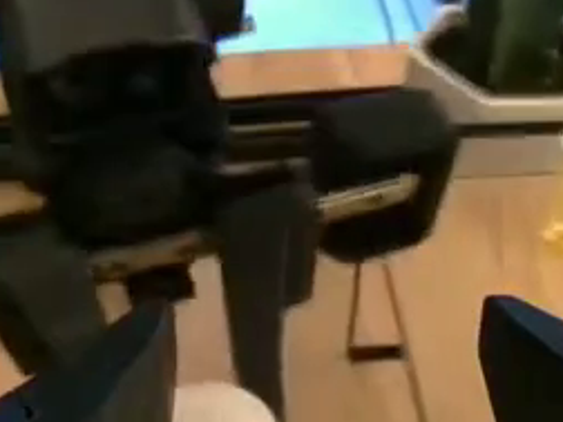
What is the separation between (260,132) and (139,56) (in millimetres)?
461

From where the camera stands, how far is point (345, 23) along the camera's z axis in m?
2.547

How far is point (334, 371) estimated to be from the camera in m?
0.467

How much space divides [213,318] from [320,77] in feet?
1.056

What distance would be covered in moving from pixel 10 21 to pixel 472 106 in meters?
0.350

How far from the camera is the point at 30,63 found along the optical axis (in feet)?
0.549

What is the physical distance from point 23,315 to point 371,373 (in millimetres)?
316

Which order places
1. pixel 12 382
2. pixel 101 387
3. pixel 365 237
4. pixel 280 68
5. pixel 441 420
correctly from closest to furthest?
pixel 101 387
pixel 365 237
pixel 441 420
pixel 12 382
pixel 280 68

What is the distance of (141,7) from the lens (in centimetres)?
17.3

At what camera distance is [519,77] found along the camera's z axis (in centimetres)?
48.4

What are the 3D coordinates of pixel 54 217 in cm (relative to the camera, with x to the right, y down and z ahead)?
(-6.2, 0.2, 19.8)

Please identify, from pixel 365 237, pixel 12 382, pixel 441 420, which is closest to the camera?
pixel 365 237

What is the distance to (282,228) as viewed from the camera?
197 millimetres

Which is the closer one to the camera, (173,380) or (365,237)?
(173,380)

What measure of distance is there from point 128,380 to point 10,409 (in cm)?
1.3

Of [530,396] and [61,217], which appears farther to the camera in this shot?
[61,217]

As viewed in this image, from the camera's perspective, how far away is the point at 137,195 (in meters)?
0.199

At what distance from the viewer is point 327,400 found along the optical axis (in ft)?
1.482

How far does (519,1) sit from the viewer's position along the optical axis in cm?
44.0

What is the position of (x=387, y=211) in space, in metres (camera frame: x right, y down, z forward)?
(0.033, 0.000, 0.228)

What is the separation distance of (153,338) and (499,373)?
0.047 meters

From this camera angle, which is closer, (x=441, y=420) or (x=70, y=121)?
(x=70, y=121)

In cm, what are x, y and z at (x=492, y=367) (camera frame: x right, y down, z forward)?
(3.0, 2.2, 10.3)
